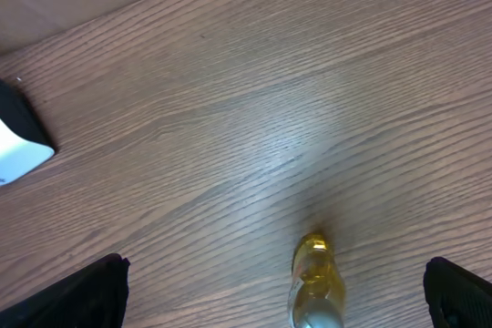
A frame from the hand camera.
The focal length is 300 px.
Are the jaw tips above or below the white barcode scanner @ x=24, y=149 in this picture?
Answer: Below.
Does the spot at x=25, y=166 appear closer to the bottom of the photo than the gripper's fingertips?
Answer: No.
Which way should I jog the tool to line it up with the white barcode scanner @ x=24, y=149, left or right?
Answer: Left.
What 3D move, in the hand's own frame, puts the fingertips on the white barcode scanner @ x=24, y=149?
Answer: 29.4 cm to the left; 5.3 cm down; 23.3 cm forward.
